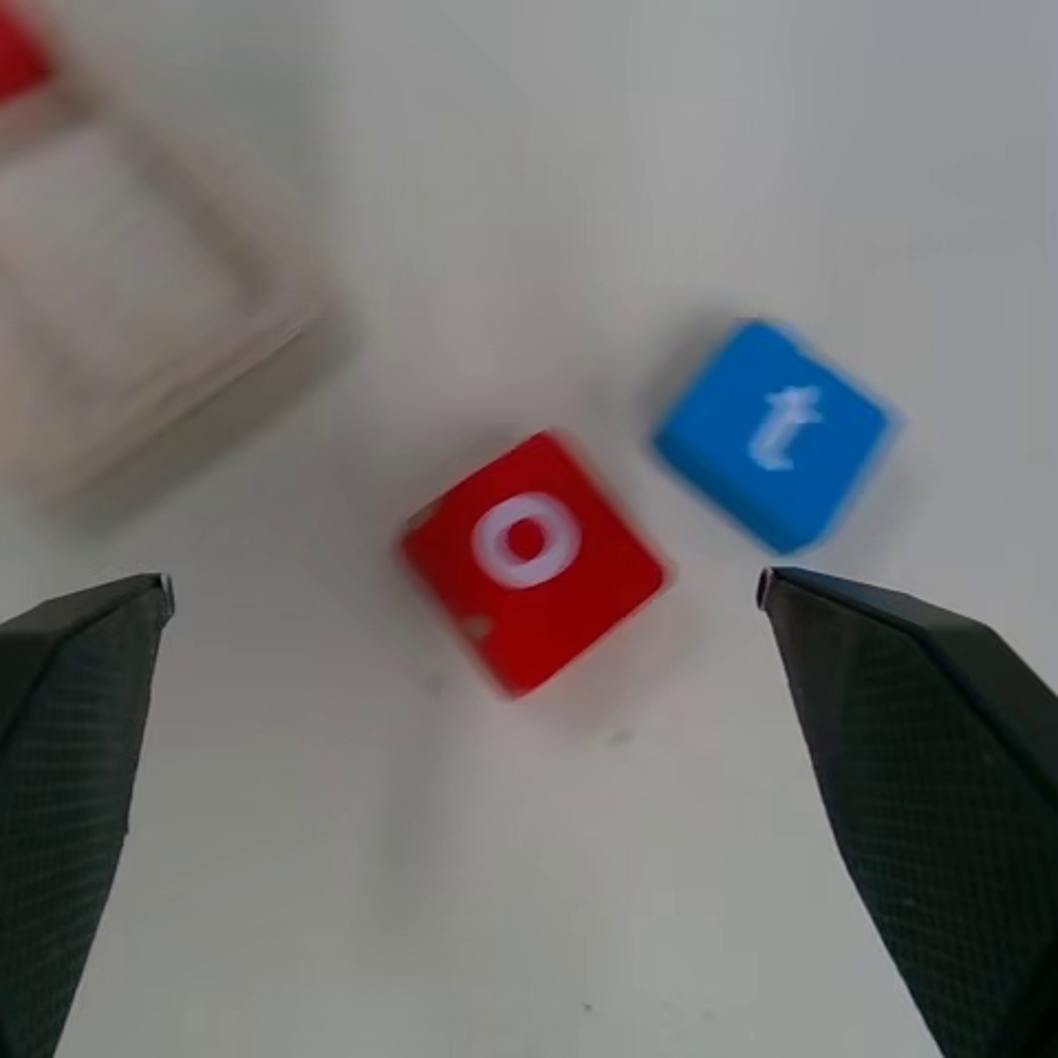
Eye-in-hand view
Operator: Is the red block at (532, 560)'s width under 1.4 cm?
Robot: nope
